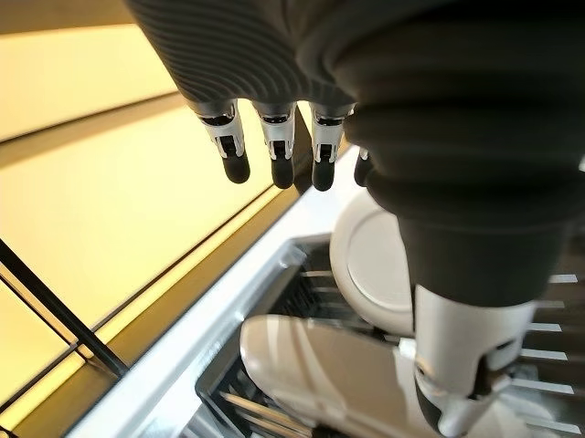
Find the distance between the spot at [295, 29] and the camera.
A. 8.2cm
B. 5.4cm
B. 5.4cm
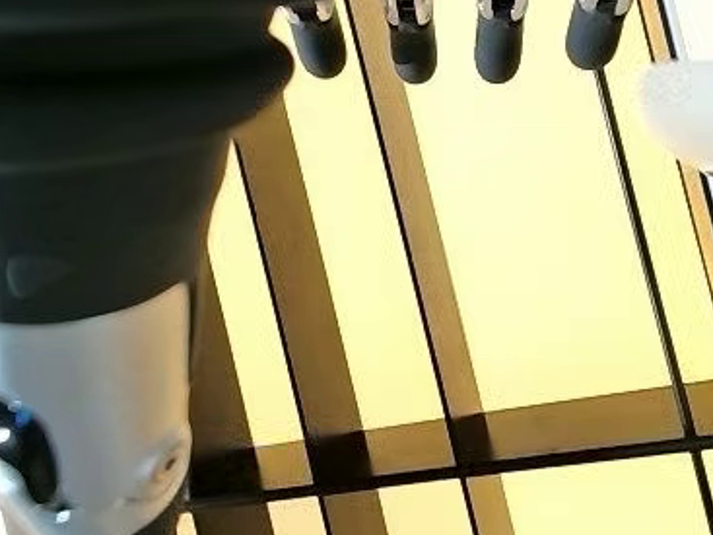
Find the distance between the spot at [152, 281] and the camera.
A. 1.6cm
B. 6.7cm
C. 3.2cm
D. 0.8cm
B. 6.7cm
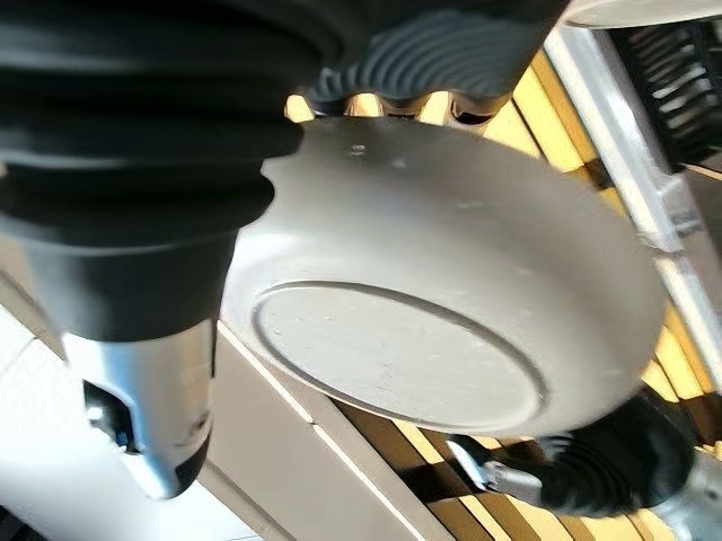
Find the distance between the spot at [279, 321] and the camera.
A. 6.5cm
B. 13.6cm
B. 13.6cm
